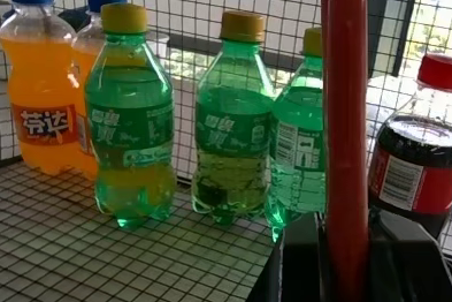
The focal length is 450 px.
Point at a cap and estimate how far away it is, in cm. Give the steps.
Position in the image: (240, 25)
Edges: (221, 27), (263, 27)
Size in pixels = 263 − 221 = 42 px
Real size ≈ 2.9 cm
Distance = focal length × real size / size in pixels = 450 × 2.9 / 42 = 31.1 cm
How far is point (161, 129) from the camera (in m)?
0.313
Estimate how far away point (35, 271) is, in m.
0.285
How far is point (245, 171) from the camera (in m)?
0.331
